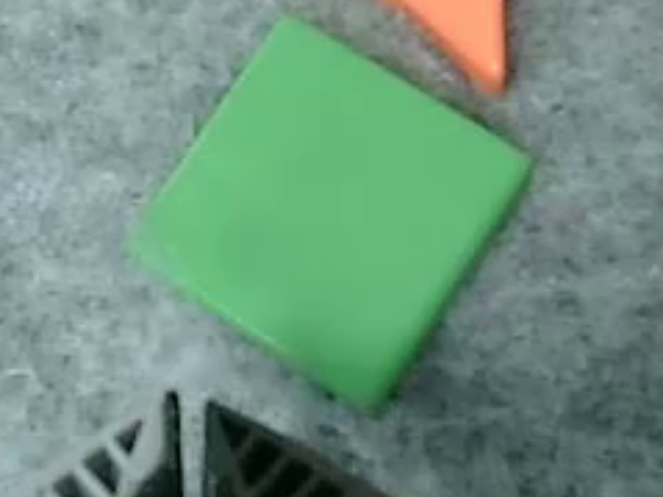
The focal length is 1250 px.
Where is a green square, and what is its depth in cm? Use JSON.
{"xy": [334, 201], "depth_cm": 14.7}
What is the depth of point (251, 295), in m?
0.146
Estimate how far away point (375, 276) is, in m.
0.145
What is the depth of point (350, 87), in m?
0.149
